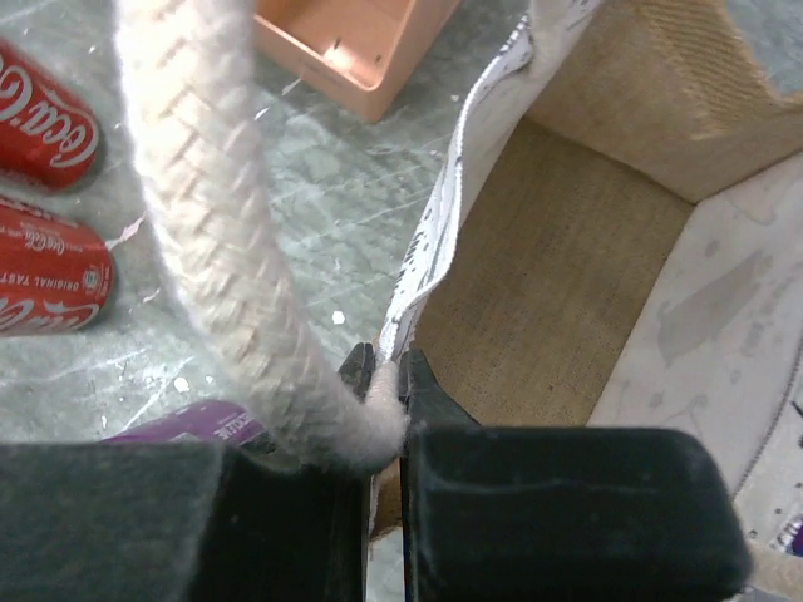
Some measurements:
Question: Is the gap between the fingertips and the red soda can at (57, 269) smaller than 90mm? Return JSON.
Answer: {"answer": false}

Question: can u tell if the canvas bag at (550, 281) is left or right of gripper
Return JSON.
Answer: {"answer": "right"}

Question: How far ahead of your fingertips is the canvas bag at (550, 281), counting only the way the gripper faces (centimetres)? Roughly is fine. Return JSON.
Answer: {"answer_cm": 11}

